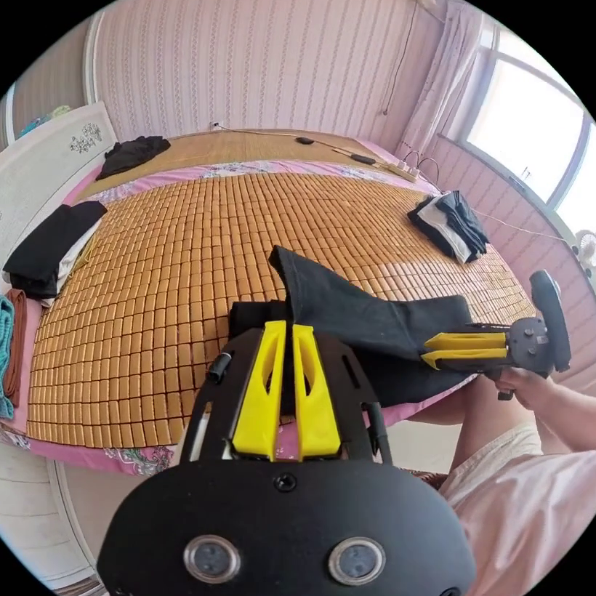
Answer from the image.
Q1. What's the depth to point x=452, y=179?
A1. Looks like 140.1 cm.

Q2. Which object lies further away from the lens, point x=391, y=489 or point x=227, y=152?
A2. Point x=227, y=152, I'd say.

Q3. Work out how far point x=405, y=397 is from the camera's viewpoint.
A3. Around 31.2 cm.

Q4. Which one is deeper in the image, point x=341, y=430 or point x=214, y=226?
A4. It's point x=214, y=226.

